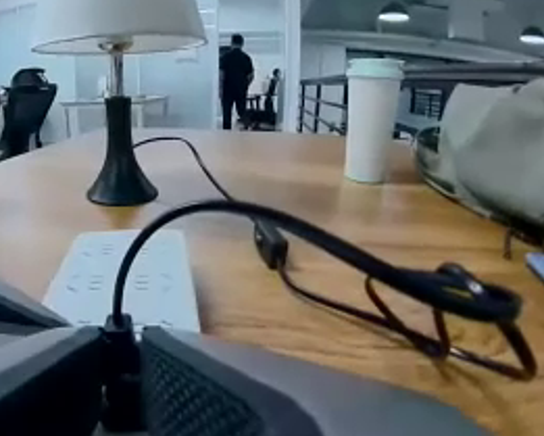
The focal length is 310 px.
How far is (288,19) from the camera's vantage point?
12.244ft

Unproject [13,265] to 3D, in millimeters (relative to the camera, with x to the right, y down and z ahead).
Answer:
(-210, 50, 205)

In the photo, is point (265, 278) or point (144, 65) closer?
point (265, 278)

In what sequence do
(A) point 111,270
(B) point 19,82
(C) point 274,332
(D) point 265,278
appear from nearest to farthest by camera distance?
1. (A) point 111,270
2. (C) point 274,332
3. (D) point 265,278
4. (B) point 19,82

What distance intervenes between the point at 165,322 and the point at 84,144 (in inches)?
26.30

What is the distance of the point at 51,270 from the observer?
21.5cm

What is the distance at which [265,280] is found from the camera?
26.0 cm

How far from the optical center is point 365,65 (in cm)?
48.2

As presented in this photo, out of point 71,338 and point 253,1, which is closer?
point 71,338

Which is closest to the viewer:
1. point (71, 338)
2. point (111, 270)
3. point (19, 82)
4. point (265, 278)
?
point (71, 338)

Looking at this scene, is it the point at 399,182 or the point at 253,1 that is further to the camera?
the point at 253,1

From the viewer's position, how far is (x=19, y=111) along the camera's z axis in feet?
4.845

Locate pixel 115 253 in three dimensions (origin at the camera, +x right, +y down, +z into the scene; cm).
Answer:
(-10.7, 2.8, 20.4)

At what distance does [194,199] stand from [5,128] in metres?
1.976

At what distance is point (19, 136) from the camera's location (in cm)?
155.9

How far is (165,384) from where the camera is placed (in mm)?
90

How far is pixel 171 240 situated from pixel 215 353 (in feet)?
0.504

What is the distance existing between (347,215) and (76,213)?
32.3 centimetres

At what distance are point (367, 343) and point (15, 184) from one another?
1.592 feet

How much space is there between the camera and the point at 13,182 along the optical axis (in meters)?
0.374

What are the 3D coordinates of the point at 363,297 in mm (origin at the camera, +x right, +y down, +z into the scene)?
(71, 59, 258)

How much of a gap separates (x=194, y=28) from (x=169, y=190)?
22.4cm

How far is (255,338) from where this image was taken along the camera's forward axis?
0.656ft
